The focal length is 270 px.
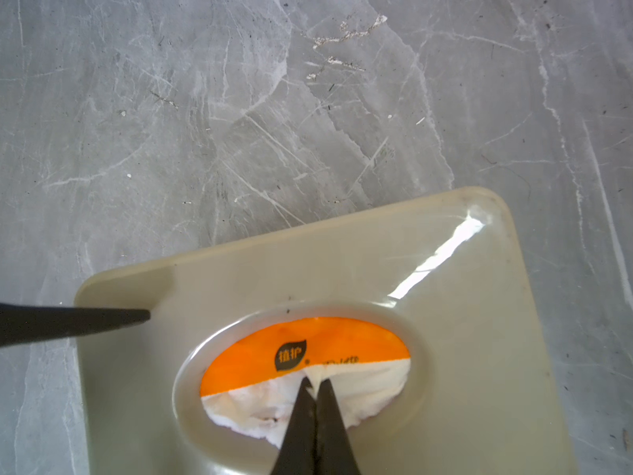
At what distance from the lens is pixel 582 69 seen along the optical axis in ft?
0.672

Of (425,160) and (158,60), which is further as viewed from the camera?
(158,60)

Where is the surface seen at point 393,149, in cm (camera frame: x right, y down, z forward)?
(5.9, -6.3, 20.7)

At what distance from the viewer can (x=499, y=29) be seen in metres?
0.211

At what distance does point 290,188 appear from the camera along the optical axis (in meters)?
0.208

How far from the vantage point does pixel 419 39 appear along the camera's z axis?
214 millimetres

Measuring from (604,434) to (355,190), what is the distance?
226 mm

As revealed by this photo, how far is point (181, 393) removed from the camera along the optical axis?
11.5 cm

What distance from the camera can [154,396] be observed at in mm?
116

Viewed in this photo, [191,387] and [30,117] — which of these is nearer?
[191,387]

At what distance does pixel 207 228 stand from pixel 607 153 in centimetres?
30.2

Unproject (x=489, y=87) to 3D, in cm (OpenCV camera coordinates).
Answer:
(13.2, -10.7, 20.7)

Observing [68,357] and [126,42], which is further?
[126,42]

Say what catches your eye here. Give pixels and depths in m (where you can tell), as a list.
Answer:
- orange pack (292, 341): 0.112 m
- box (457, 329)
- grey table (209, 123): 0.217 m

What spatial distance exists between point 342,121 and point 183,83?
13.7cm

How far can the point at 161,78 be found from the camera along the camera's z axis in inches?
8.78

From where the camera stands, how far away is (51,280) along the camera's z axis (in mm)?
212

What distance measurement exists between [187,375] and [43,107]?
0.879 ft
